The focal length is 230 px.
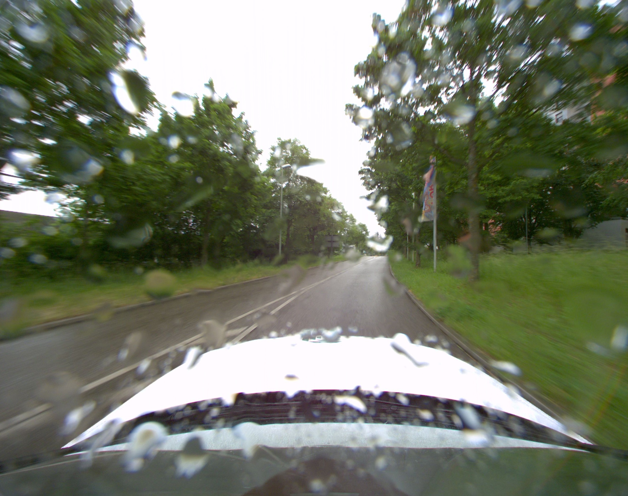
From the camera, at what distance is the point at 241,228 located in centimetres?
2153

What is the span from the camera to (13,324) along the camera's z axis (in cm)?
452

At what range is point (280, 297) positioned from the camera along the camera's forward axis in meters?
7.51

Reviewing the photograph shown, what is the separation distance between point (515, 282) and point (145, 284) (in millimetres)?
12238

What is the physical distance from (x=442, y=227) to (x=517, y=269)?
19.2 m

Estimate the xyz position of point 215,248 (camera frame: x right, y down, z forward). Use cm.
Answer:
(-1206, 26, 2763)

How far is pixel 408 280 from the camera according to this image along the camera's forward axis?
9.47 m

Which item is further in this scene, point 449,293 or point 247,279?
point 247,279

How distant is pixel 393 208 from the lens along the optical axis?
24325 millimetres

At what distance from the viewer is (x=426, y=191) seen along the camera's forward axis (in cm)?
1214

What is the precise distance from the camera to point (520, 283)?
6.43 m

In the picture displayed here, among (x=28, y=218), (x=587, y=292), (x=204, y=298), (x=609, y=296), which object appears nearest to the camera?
(x=609, y=296)

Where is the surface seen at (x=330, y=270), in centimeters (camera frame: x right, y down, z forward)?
(100, 190, 1914)

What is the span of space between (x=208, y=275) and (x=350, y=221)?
58662 mm

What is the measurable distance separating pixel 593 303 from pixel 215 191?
12.7 m

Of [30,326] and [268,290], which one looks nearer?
[30,326]

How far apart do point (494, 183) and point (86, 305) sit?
26.5 meters

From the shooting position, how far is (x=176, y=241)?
69.1 ft

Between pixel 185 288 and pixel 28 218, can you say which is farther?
pixel 28 218

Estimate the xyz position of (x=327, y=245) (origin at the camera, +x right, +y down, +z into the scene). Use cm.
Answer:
(148, -12, 3994)

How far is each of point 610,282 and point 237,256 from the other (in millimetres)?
31259

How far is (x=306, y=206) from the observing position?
2542 cm

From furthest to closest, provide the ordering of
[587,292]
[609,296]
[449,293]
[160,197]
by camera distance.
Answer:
1. [160,197]
2. [449,293]
3. [587,292]
4. [609,296]
